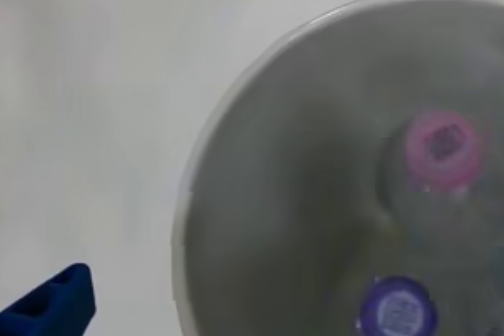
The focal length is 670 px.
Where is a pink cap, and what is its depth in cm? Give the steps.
Location: (436, 148)
Opposite edges: (442, 112), (442, 190)
Apparent size = 190 - 112 = 78 px
Real size ≈ 3.3 cm
Distance = focal length · real size / apparent size = 670 · 3.3 / 78 = 28.3 cm
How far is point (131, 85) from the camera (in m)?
0.584
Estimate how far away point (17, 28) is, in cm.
63.4
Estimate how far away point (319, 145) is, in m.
0.363
